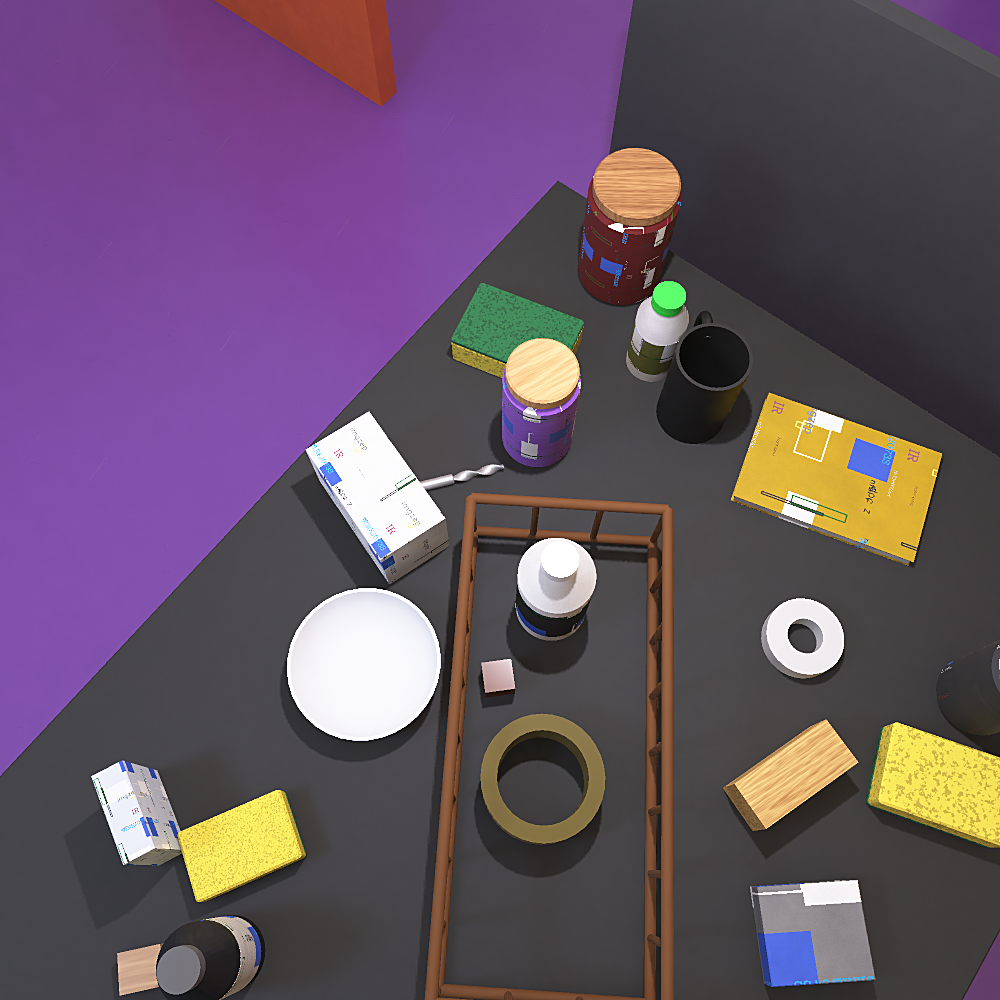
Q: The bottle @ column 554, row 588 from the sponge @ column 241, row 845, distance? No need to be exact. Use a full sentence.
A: Measured in 3D, the distance from the bottle @ column 554, row 588 to the sponge @ column 241, row 845 is 335 millimetres.
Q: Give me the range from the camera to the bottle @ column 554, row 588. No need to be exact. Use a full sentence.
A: From the lens, the bottle @ column 554, row 588 is about 768 millimetres away.
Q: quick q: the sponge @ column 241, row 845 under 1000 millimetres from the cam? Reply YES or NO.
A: YES.
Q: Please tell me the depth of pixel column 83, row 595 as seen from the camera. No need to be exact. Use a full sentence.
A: Pixel column 83, row 595 lies at roughly 1516 millimetres from the camera.
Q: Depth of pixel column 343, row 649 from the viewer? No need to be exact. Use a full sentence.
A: From the lens, pixel column 343, row 649 is about 869 millimetres away.
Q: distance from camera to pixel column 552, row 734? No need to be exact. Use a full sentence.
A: In this image, the depth of pixel column 552, row 734 is roughly 816 millimetres.
